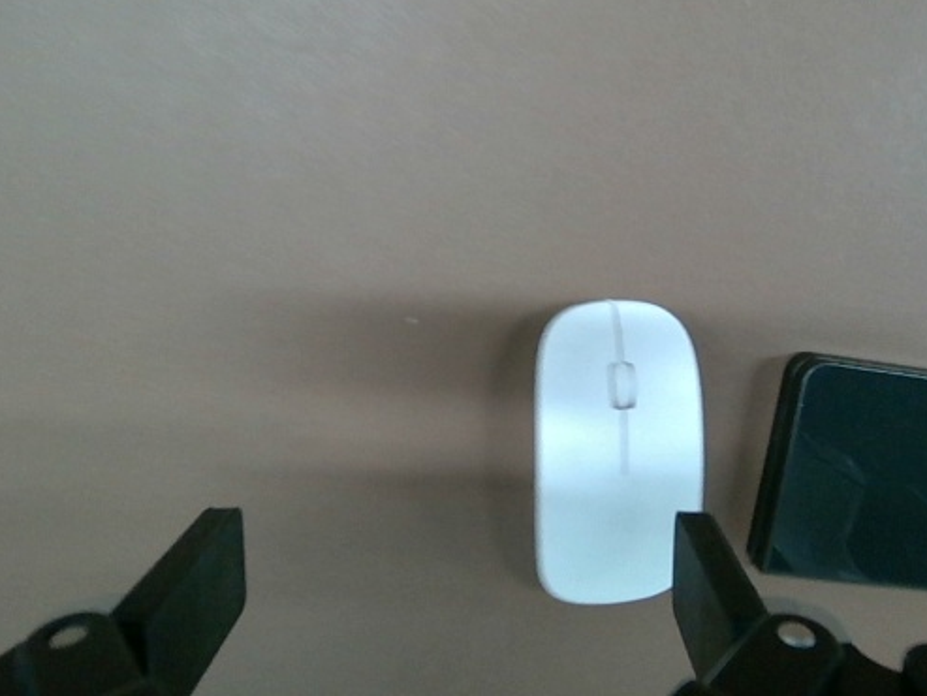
> In a horizontally flipped copy of this photo, is the mouse at <617, 444> to the right or left of the phone at <865, 471>?
right
> Sorting the image centre and the mouse at <617, 444> by x ascending, which comes first, the centre or the object?
the centre
> A puck slides from the phone at <865, 471> horizontally toward the right border of the image. Will it go over the image's central vertical line?
no
